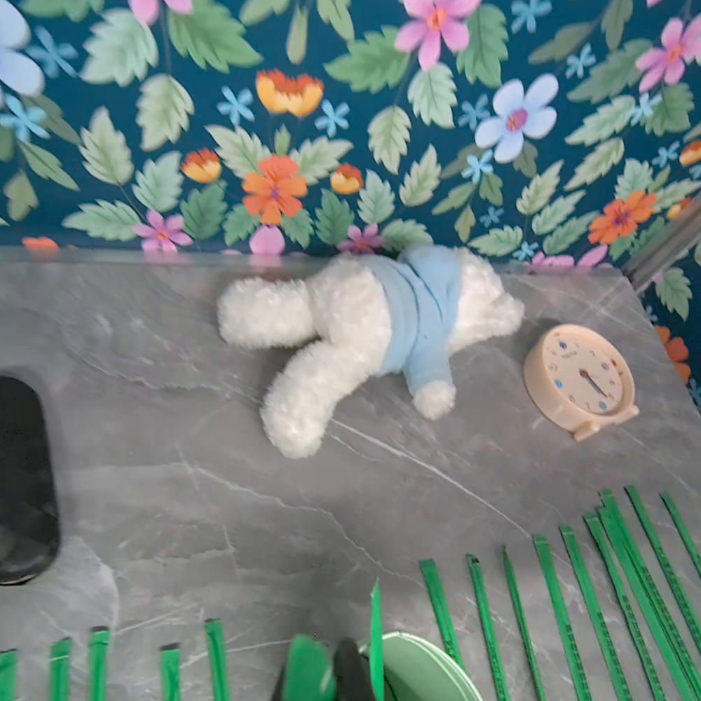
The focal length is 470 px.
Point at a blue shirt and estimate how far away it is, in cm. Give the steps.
Pixel: (420, 280)
Edge pixels: (408, 251), (430, 383)
Size in the image = sqrt((430 - 408)^2 + (383 - 251)^2) = 134 px
Real size ≈ 12.6 cm
Distance = focal length * real size / size in the image = 470 * 12.6 / 134 = 44.2 cm
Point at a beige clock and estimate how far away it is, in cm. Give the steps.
Pixel: (579, 382)
Edge pixels: (552, 328), (601, 427)
Size in the image = sqrt((601 - 552)^2 + (427 - 328)^2) = 110 px
Real size ≈ 12.6 cm
Distance = focal length * real size / size in the image = 470 * 12.6 / 110 = 53.8 cm
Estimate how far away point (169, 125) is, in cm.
43.8
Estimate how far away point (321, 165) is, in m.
0.504
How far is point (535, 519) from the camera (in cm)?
49.5
